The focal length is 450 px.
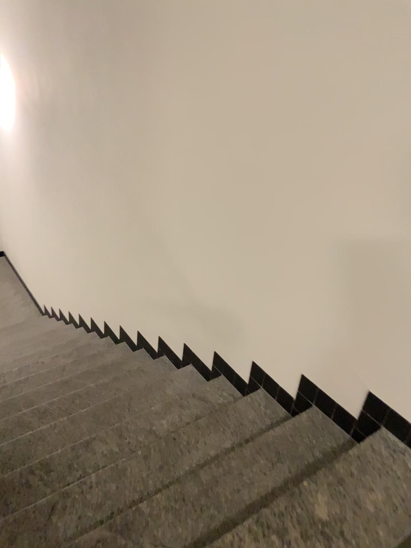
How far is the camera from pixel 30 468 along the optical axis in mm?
2020

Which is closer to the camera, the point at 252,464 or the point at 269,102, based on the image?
the point at 252,464

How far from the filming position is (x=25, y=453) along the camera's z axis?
217 cm

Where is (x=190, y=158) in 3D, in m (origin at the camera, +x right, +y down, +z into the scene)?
(-0.07, -0.57, 2.37)

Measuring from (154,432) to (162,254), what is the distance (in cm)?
113

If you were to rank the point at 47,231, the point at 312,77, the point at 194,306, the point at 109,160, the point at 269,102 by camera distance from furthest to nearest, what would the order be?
the point at 47,231
the point at 109,160
the point at 194,306
the point at 269,102
the point at 312,77

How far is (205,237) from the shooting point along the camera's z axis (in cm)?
244

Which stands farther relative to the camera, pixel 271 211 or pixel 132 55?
pixel 132 55

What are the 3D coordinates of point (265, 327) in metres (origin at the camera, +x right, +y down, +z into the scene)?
(0.29, 0.29, 2.19)

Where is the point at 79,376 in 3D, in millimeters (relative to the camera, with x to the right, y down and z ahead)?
(-842, 729, 3047)

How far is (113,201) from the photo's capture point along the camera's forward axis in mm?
3260

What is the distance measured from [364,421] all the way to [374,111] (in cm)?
116

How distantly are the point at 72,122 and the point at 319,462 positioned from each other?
301 centimetres

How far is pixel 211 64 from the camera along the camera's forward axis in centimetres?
206

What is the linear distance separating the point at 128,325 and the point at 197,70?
2.04 meters

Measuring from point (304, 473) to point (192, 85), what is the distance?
177 cm

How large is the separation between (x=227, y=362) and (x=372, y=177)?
1.36 m

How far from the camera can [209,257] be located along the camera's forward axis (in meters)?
2.44

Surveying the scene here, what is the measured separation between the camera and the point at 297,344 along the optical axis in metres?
2.02

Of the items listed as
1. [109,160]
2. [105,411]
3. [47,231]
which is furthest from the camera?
[47,231]

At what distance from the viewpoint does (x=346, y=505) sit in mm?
1430

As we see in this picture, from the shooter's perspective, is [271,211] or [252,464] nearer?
[252,464]

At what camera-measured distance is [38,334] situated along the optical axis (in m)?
4.61
